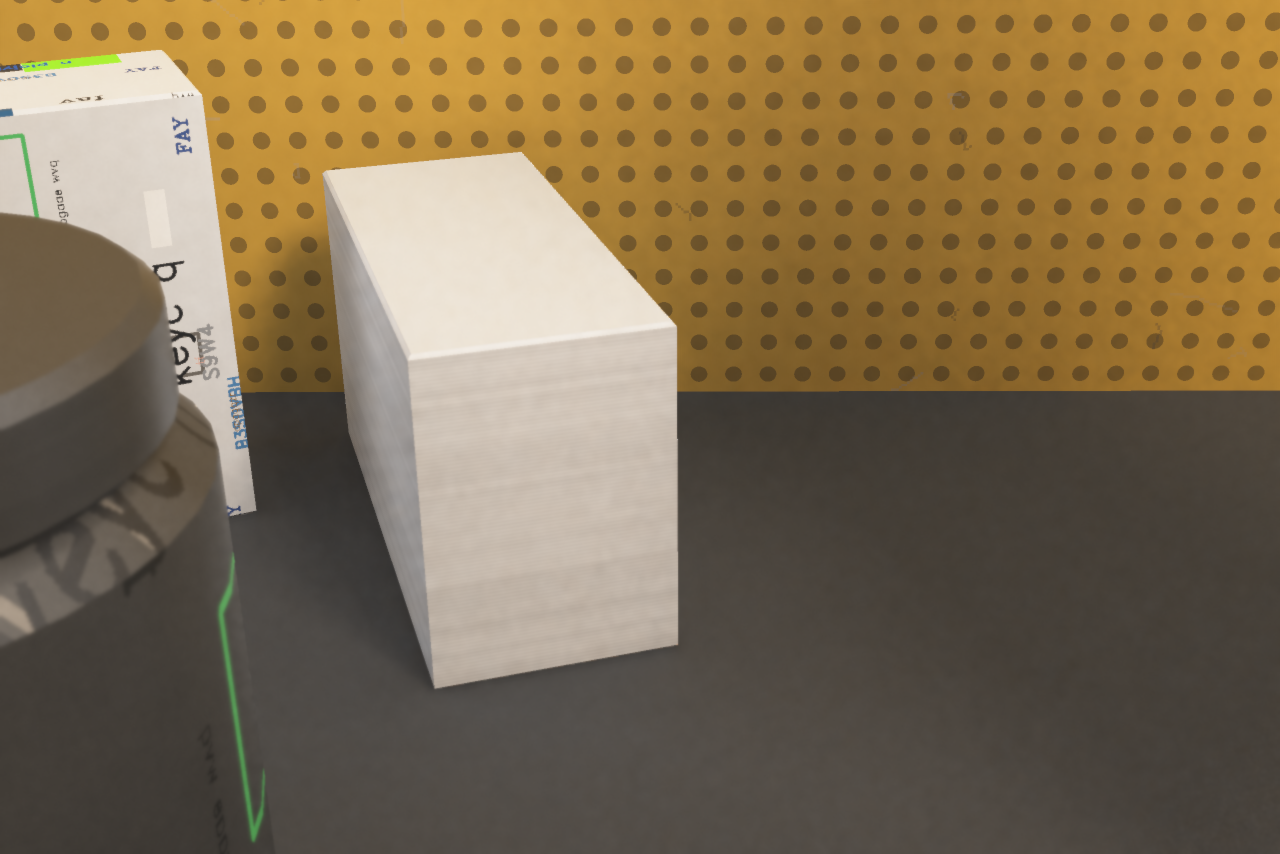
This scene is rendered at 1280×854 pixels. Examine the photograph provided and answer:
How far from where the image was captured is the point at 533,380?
0.841 ft

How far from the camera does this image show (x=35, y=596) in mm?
145

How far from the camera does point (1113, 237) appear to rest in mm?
368

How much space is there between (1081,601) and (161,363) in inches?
7.55

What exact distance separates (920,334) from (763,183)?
5.3 centimetres

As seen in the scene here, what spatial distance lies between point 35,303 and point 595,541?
0.127 m

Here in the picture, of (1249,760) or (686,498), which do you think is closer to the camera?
(1249,760)

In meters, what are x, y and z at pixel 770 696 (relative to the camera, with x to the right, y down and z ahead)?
(0.022, 0.045, 0.272)

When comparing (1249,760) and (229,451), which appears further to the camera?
(229,451)

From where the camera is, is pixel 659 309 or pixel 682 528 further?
pixel 682 528

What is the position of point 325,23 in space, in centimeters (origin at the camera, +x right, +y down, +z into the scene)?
(-6.8, -8.8, 35.2)

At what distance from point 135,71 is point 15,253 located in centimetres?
14.7

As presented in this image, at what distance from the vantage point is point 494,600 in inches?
10.67

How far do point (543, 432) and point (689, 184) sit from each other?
0.121 m

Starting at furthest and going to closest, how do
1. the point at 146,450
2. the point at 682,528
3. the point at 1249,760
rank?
the point at 682,528, the point at 1249,760, the point at 146,450

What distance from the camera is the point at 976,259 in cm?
37.1

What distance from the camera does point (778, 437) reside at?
36.3 cm

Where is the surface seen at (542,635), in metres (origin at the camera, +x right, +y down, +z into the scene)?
(-0.017, 0.036, 0.277)

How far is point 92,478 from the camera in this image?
0.150 metres

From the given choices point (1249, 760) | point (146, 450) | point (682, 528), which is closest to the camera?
point (146, 450)

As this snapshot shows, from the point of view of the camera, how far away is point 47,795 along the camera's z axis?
0.490 ft

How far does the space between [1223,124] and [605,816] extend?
0.704 ft

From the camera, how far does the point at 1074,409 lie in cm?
37.5
